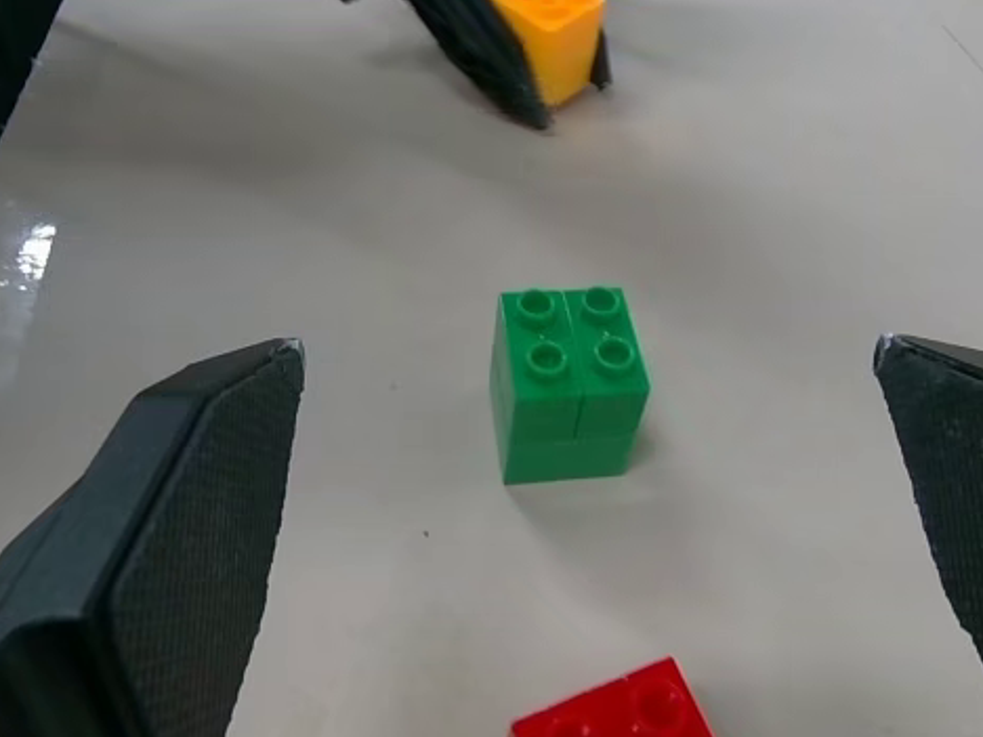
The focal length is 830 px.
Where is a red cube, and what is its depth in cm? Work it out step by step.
Position in the image: (626, 731)
Endpoints: (515, 720), (706, 720)
Size in the image = 706 − 515 = 191 px
Real size ≈ 2.9 cm
Depth = focal length × real size ÷ size in the image = 830 × 2.9 ÷ 191 = 12.6 cm
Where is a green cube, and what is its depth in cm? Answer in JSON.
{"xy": [570, 381], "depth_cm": 17.2}
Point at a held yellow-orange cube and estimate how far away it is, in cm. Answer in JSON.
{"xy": [549, 26], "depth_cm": 27.0}
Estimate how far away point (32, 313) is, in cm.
21.2
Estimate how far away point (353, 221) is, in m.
0.244
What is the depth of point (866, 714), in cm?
15.3
